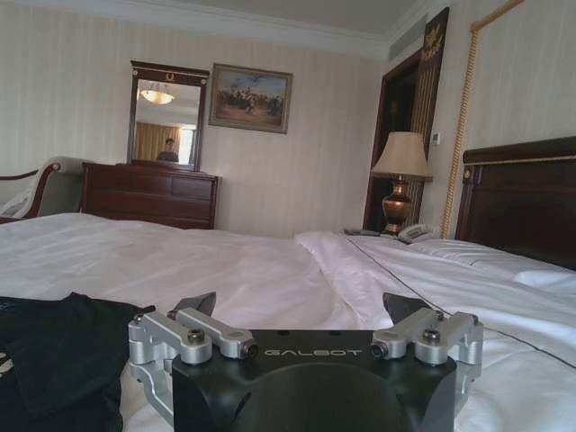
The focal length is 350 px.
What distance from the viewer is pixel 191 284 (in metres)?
0.841

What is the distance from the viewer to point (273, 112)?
3.641m

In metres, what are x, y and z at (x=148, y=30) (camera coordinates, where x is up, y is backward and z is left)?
(1.851, -3.422, 1.320)

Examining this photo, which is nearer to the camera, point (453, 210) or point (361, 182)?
point (453, 210)

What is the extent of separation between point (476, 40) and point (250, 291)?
222.5cm

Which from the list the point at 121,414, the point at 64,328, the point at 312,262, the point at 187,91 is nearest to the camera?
the point at 121,414

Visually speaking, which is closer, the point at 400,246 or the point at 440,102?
the point at 400,246

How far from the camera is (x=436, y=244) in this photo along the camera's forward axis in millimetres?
1703

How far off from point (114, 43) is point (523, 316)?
394.2 centimetres

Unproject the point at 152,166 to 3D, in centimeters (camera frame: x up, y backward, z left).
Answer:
(53.2, -354.4, 132.3)

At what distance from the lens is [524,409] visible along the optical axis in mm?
388

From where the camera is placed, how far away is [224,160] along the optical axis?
3646 mm

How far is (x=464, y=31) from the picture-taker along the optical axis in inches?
90.50

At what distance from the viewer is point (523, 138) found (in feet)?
5.603

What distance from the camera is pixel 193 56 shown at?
3497mm

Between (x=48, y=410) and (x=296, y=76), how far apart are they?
3.685 meters

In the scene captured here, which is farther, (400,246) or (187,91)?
(187,91)

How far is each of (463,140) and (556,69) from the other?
2.180 ft

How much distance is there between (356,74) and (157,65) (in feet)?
6.600

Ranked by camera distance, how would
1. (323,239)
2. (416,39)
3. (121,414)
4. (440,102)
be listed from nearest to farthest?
1. (121,414)
2. (323,239)
3. (440,102)
4. (416,39)

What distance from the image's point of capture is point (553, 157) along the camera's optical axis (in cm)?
147.0

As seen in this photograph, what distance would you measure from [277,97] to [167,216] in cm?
163.9

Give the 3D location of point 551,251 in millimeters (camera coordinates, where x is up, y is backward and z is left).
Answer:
(-137, -1453, -1115)
